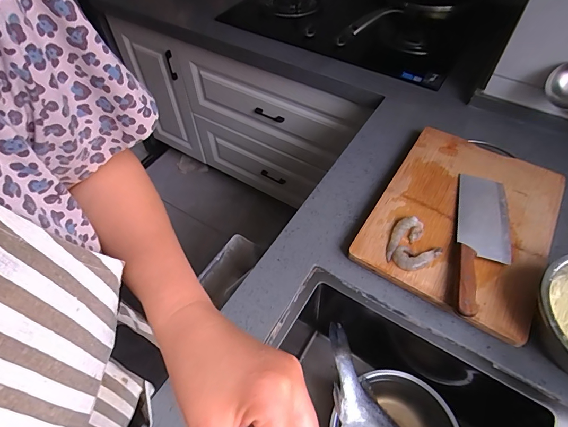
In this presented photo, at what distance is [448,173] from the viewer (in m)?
0.666

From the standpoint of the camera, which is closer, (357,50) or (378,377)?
(378,377)

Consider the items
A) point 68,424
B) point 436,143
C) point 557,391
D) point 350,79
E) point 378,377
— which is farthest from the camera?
point 350,79

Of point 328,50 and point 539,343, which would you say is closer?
point 539,343

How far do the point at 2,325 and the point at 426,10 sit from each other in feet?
2.998

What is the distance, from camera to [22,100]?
19.6 centimetres

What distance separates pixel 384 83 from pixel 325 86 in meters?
0.149

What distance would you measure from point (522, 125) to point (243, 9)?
82.2 cm

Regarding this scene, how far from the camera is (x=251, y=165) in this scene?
1406mm

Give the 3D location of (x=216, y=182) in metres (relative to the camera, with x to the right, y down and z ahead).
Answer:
(-0.321, -0.146, 1.678)

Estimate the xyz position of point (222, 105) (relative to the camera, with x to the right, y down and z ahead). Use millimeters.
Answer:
(-212, -374, 1215)

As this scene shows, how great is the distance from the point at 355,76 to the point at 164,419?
0.810 meters

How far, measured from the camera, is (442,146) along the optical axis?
0.699 meters

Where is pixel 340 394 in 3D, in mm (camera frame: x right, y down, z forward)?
(94, 300, 580)

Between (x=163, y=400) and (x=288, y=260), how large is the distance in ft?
0.880

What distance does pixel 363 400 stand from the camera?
1.898 feet

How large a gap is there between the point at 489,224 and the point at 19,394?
62.8 cm

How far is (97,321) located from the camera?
21.9 cm

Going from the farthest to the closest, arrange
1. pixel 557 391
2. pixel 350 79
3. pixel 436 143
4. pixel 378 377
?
pixel 350 79 → pixel 436 143 → pixel 378 377 → pixel 557 391

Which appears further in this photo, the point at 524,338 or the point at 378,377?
the point at 378,377

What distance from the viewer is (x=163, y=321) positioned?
0.726ft

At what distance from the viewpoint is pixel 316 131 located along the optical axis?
42.31 inches

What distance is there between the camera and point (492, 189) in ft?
2.074
